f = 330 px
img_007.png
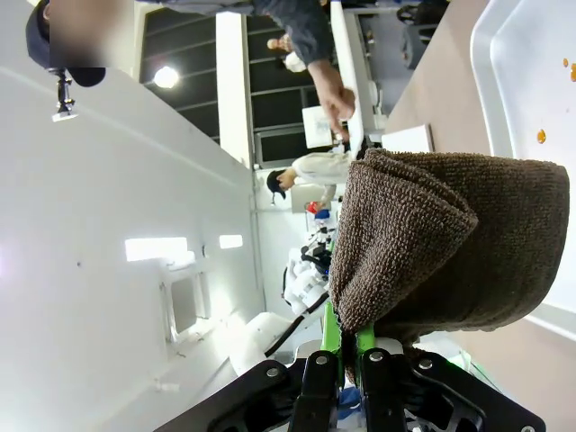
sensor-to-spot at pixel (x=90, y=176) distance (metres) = 1.96
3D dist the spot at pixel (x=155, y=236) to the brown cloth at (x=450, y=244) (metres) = 2.93
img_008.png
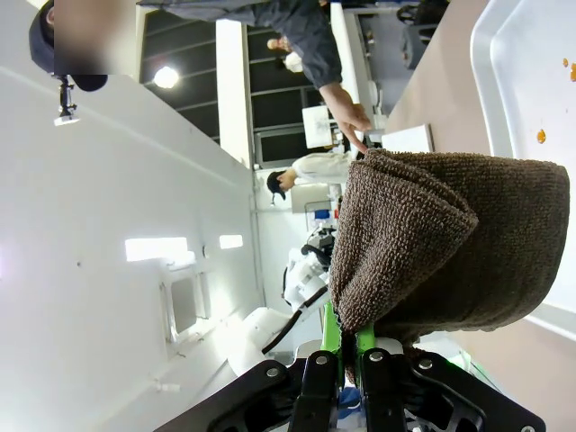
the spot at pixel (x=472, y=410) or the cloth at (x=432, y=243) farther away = cloth at (x=432, y=243)
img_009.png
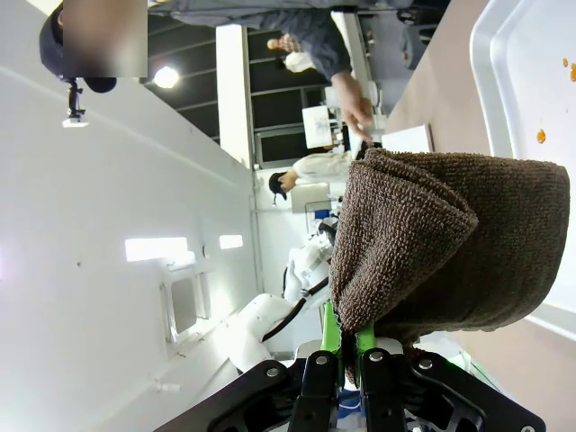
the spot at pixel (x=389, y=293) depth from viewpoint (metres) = 0.10
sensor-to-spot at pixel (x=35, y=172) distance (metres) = 1.46
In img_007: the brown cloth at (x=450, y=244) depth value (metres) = 0.10
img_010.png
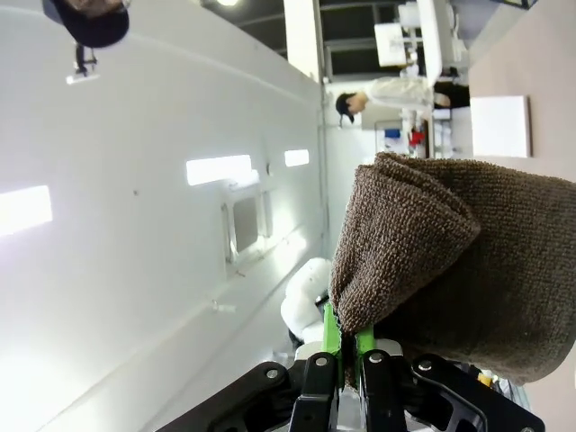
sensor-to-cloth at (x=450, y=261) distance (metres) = 0.10
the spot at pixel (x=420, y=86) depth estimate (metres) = 2.12
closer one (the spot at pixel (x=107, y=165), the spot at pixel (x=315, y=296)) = spot at pixel (x=315, y=296)
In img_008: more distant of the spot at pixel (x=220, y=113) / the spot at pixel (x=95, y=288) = spot at pixel (x=220, y=113)
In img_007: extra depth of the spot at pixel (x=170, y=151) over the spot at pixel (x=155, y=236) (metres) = 0.45
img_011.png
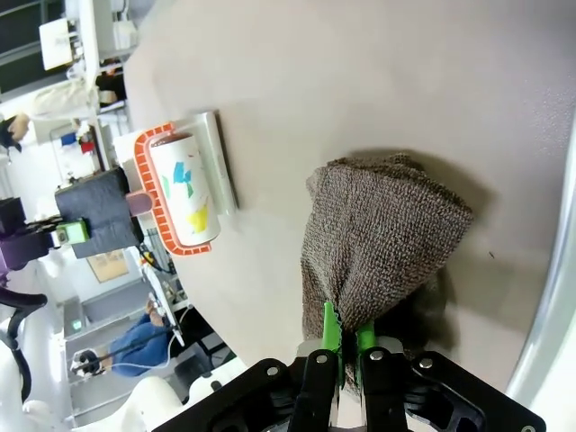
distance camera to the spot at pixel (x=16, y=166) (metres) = 4.05
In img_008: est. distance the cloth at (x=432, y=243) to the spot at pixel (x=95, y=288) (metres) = 2.25
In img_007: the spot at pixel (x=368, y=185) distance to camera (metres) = 0.11
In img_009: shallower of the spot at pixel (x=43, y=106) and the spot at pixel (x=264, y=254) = spot at pixel (x=43, y=106)
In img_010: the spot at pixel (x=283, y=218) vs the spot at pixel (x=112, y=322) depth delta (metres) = 2.50
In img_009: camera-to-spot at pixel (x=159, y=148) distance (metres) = 3.00
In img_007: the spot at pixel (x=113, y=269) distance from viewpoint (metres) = 2.14
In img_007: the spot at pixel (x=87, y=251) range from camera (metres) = 1.88
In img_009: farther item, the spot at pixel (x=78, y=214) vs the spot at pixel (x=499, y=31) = spot at pixel (x=78, y=214)
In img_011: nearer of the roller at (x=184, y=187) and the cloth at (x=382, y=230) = cloth
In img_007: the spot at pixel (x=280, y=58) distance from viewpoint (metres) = 6.23
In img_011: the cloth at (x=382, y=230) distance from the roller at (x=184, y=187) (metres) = 0.22
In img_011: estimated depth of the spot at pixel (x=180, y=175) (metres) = 0.28
